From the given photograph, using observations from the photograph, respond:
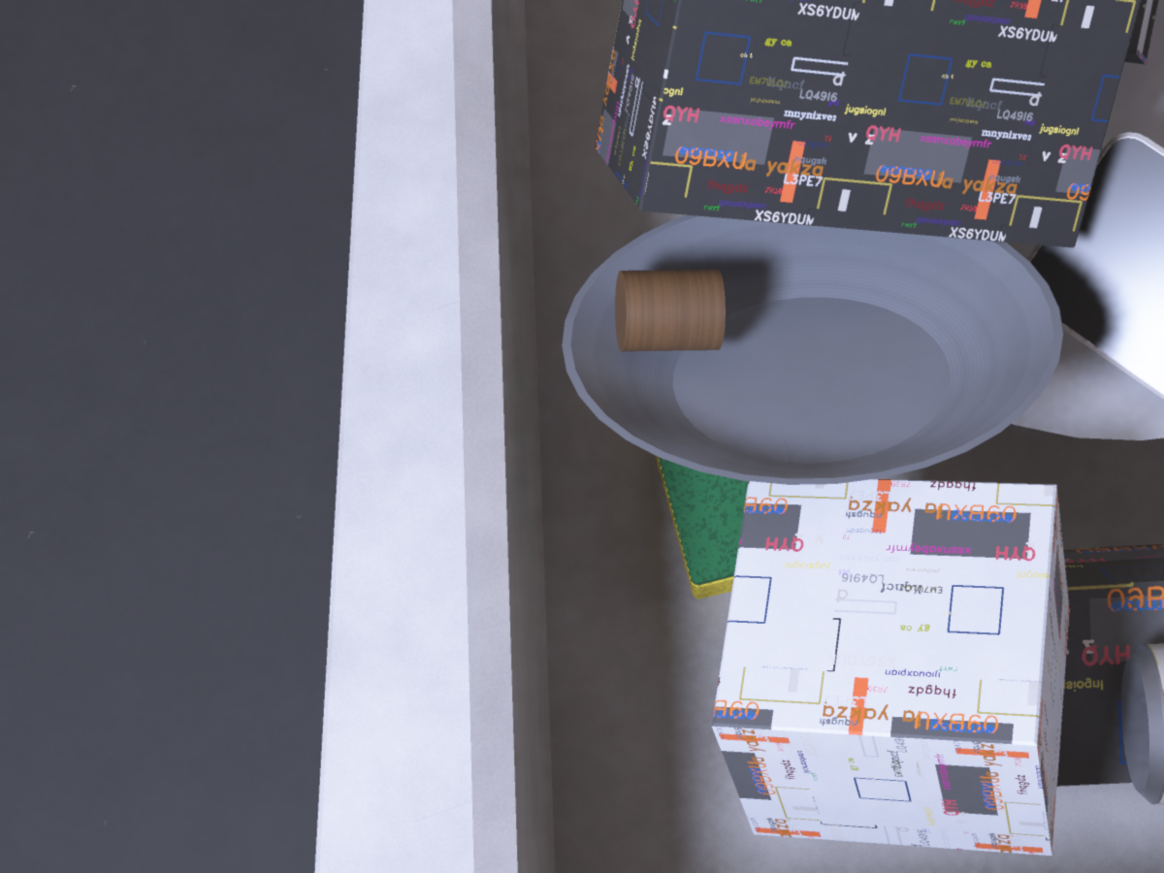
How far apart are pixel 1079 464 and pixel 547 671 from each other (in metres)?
0.221

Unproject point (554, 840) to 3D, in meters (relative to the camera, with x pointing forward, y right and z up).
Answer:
(0.922, -0.010, -0.152)

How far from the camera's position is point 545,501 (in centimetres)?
96.2

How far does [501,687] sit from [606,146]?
20.5 cm

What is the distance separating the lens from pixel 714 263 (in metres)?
0.885

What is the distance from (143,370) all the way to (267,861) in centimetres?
37.9

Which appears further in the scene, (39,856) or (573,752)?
(39,856)

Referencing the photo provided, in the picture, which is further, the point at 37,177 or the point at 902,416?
the point at 37,177

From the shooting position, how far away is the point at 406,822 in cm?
93.0

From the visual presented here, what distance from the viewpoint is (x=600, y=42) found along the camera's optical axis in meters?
1.021

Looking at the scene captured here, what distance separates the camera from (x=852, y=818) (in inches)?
31.06

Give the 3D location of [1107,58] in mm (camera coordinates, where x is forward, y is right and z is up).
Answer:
(838, 179, 129)

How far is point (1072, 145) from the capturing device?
849 mm

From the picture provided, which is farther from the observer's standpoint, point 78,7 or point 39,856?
point 78,7

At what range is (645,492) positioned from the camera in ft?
3.152

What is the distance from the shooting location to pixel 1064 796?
3.001 ft

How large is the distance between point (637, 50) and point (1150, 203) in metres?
0.196

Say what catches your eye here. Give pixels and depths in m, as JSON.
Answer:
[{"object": "plate", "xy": [822, 350], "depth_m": 0.855}, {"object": "cylinder", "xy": [669, 310], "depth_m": 0.828}]
